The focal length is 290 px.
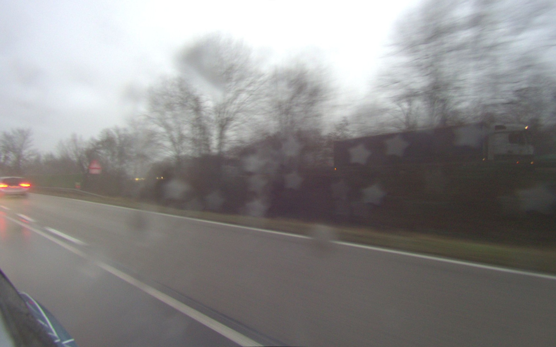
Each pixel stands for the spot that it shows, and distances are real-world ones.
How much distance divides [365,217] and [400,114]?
4.78 m

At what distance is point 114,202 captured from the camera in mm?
16048

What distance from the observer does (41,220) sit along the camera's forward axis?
10.3 meters

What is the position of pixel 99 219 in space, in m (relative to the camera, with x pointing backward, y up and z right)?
(-10.14, -1.59, -6.13)

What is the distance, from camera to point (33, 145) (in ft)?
161

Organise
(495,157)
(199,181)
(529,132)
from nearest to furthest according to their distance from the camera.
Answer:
(529,132) < (495,157) < (199,181)

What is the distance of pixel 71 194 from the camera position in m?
25.1

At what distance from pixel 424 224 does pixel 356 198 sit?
256cm

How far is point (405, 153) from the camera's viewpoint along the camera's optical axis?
1015 centimetres

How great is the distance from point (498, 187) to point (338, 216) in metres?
5.09

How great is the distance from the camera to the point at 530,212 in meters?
7.71

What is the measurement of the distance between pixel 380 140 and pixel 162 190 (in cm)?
1523

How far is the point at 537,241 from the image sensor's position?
7355 mm

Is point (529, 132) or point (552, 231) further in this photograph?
point (529, 132)

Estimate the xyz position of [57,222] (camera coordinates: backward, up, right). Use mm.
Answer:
(-9730, -1629, -7274)

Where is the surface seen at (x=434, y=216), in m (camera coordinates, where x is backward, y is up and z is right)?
(-9.18, -1.37, 5.11)

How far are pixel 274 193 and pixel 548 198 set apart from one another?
32.1ft

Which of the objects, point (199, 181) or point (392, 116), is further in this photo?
point (199, 181)

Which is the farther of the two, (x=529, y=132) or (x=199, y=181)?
(x=199, y=181)

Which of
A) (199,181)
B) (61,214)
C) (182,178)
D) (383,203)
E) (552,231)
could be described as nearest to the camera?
(552,231)

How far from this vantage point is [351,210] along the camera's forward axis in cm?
1088

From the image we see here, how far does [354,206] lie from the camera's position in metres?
10.9

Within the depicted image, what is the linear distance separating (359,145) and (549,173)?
545 centimetres
